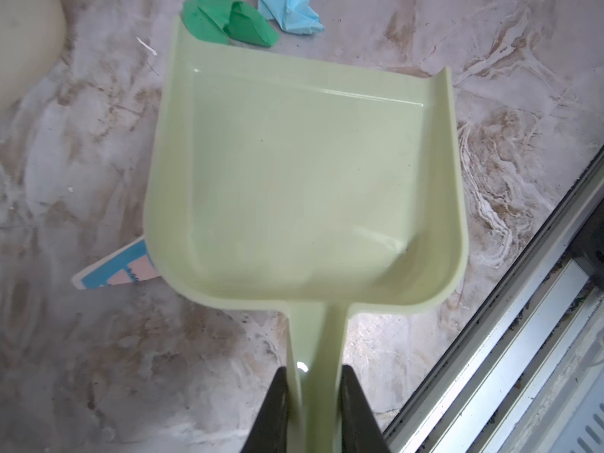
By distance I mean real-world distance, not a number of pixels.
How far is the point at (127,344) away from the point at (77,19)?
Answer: 22.0 centimeters.
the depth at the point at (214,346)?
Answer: 17.4 centimeters.
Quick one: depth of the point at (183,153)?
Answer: 11.6 centimeters.
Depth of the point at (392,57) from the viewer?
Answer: 21.3 centimeters.
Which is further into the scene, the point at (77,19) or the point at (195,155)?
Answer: The point at (77,19).
